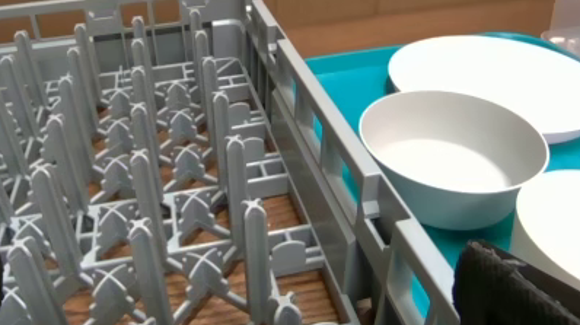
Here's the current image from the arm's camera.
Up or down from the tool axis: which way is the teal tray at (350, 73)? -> down
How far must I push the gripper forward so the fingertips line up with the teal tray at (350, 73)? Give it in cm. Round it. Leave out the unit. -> 39
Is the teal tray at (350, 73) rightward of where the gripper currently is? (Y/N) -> Y
